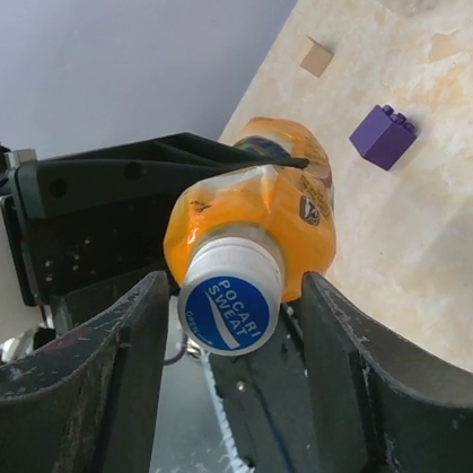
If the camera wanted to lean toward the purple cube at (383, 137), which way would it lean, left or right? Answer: right
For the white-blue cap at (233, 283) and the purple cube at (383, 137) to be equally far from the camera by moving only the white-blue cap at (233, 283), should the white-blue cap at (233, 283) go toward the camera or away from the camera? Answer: away from the camera
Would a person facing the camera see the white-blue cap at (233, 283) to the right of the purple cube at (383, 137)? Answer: yes
